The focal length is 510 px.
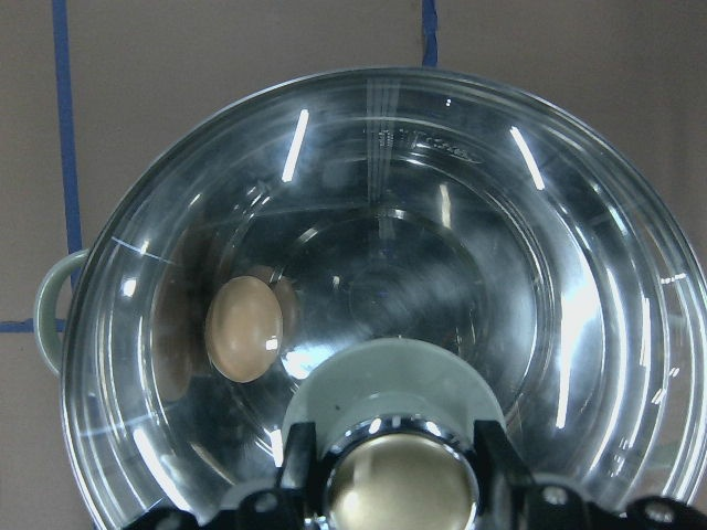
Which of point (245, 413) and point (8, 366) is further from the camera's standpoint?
point (8, 366)

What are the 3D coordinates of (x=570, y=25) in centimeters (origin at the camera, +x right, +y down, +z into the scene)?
(13.5, -15.0, 32.1)

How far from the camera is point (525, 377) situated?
0.287 meters

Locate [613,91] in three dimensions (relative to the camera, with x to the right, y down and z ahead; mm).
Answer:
(163, -110, 324)

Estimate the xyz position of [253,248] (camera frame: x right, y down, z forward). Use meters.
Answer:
(-0.058, -0.009, 0.290)

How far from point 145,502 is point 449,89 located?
214 mm

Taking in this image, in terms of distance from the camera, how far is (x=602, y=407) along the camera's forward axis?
0.752 feet

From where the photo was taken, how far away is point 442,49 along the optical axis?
327 millimetres

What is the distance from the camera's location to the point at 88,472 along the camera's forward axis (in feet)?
0.680

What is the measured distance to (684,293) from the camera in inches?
7.68

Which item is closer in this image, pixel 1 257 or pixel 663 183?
pixel 663 183

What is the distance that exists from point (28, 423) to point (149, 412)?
0.204m

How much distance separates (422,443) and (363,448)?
0.015m

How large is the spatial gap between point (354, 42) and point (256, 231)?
0.143 m

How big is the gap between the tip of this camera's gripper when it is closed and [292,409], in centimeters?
3.4

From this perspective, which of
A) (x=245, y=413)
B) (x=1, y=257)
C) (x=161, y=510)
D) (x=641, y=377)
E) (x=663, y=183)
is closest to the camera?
(x=161, y=510)

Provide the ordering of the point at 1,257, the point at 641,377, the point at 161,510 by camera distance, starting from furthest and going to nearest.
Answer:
the point at 1,257 → the point at 641,377 → the point at 161,510

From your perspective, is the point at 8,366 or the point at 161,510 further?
the point at 8,366

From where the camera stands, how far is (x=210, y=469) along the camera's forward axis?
0.793ft

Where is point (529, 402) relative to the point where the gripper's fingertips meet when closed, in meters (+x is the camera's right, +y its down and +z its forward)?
(0.083, 0.017, 0.119)

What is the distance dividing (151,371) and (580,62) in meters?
0.307

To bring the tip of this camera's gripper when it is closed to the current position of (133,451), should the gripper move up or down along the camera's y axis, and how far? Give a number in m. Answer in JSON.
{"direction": "down", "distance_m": 0.024}

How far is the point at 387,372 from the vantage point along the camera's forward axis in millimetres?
153

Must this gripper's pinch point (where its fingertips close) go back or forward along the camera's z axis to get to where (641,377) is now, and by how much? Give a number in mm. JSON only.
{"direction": "forward", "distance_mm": 56}

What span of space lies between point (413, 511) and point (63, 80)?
0.350 metres

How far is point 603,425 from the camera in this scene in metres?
0.227

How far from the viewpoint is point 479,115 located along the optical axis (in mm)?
209
